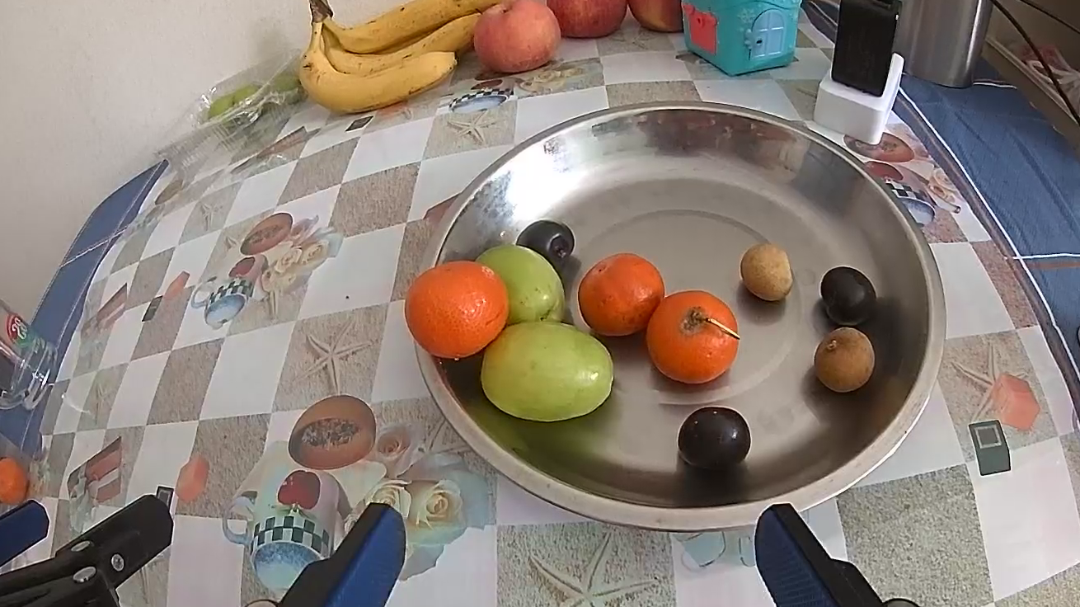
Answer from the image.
[request] Moving the dark plum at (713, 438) away from the photo's centre by pushing: which side is the pusher on, right or left?
[reply] left
[request] If only the right half of the picture were blacked out, would the dark plum be mostly blacked out too?
[reply] yes
